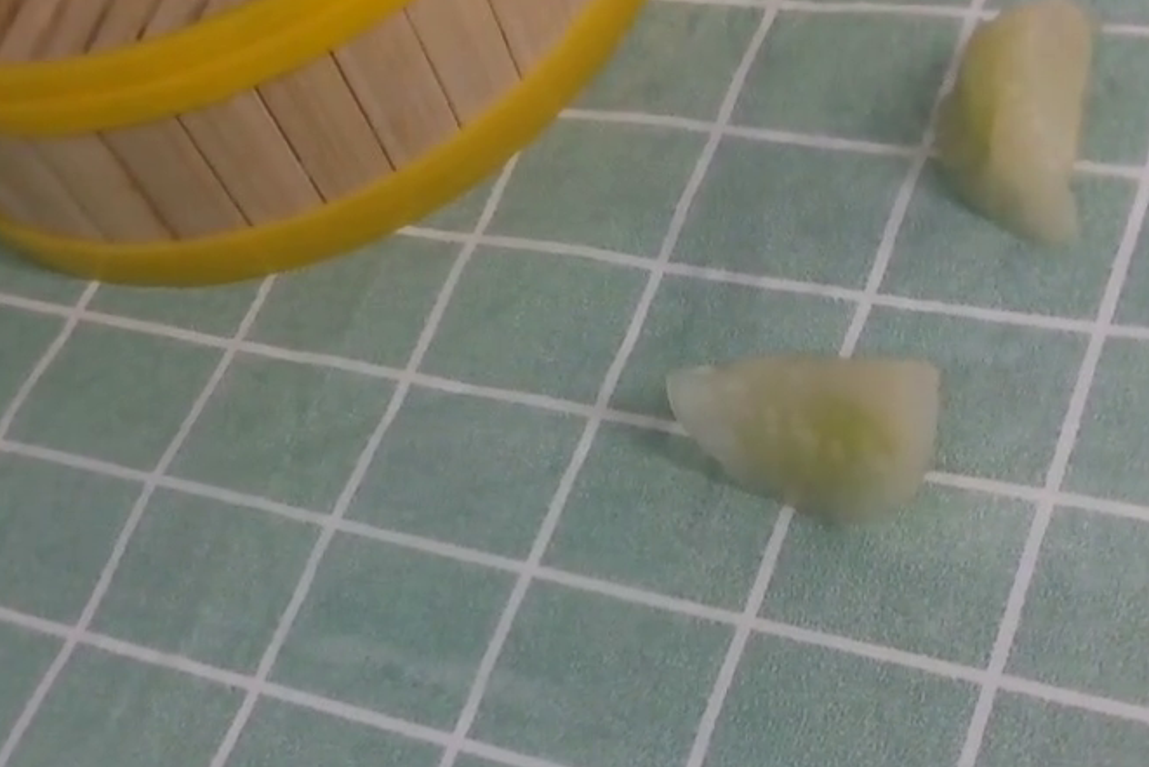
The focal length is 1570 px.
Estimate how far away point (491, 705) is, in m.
0.32
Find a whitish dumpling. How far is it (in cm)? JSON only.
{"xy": [816, 425], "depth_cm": 30.1}
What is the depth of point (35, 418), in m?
0.39
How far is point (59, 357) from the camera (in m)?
0.39
